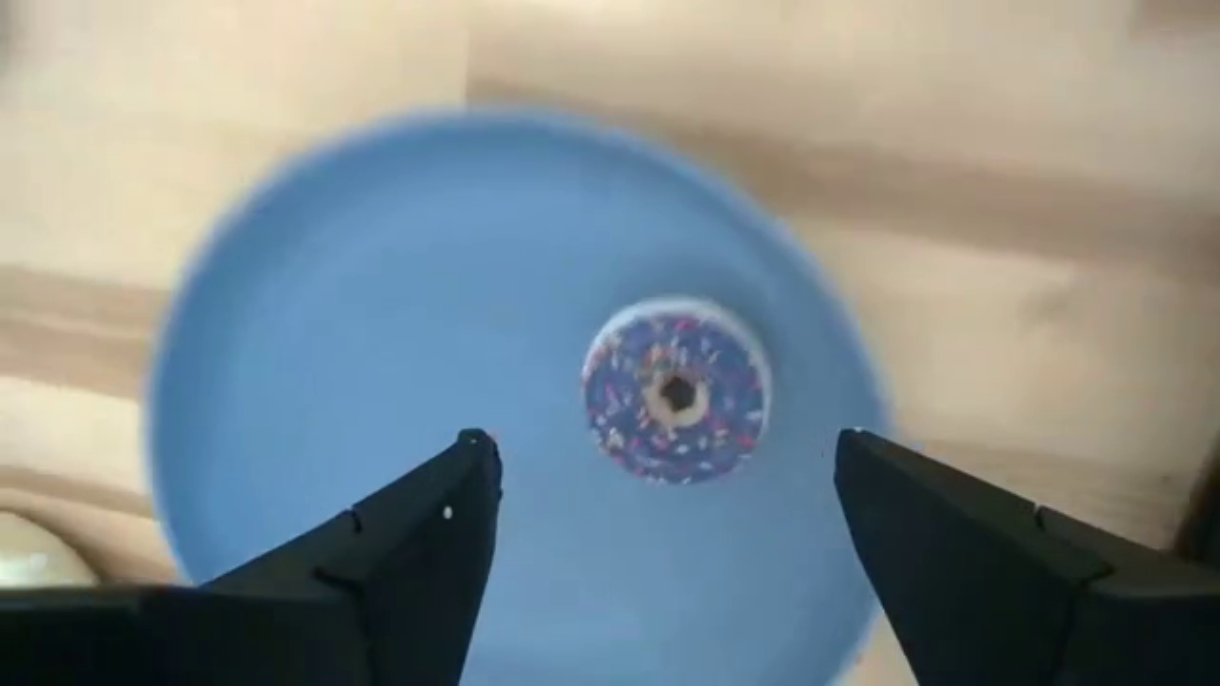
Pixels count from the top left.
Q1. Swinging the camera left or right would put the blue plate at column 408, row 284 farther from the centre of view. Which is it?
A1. Right.

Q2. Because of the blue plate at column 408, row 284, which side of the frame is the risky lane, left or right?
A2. Left.

